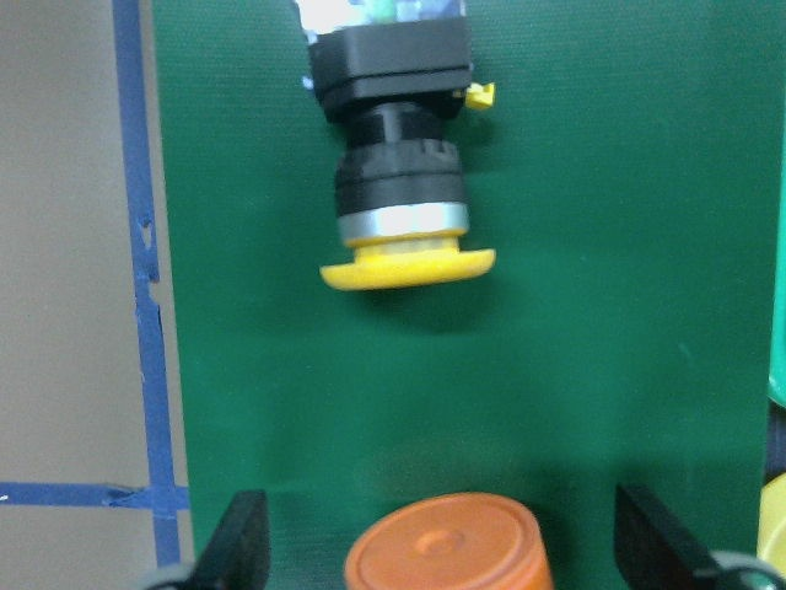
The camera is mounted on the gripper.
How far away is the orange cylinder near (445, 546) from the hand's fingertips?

about 28 millimeters

